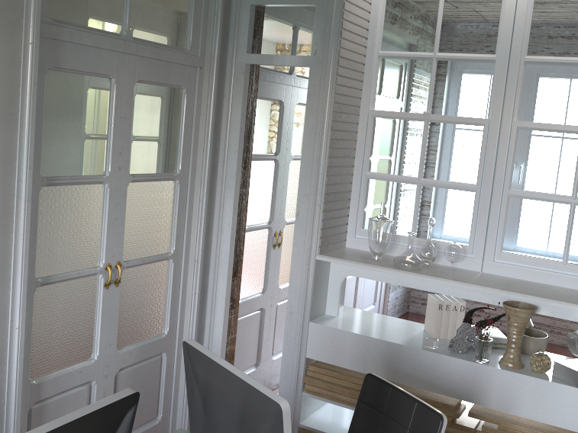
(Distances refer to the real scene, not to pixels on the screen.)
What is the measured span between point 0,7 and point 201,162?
138cm

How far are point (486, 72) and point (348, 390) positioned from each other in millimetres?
1691

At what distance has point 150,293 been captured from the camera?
3.39m

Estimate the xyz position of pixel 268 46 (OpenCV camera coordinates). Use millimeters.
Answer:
(-107, -881, 3487)

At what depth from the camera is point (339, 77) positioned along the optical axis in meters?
3.29

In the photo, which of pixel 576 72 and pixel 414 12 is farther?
pixel 414 12

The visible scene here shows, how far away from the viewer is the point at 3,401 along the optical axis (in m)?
2.60

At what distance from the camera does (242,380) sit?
166 cm

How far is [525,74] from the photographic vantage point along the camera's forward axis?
126 inches

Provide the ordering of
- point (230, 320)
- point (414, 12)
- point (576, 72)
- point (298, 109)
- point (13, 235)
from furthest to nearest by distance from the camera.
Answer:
point (298, 109) > point (230, 320) > point (414, 12) > point (576, 72) > point (13, 235)

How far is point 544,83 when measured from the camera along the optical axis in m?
3.16

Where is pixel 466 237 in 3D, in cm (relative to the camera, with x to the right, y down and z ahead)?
(89, 10, 339)

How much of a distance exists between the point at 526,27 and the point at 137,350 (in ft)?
7.98

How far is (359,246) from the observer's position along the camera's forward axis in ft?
11.9

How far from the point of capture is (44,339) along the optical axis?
9.25ft

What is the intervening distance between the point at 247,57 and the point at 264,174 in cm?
92

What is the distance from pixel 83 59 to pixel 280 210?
6.40 ft

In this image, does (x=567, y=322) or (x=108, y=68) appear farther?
(x=567, y=322)

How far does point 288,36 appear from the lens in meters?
3.43

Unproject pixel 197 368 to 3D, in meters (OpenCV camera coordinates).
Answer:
(-0.25, 0.41, 1.83)

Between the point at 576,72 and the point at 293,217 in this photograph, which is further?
the point at 293,217

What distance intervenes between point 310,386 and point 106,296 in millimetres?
1130

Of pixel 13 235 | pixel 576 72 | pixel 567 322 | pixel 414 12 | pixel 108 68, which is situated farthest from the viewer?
pixel 567 322
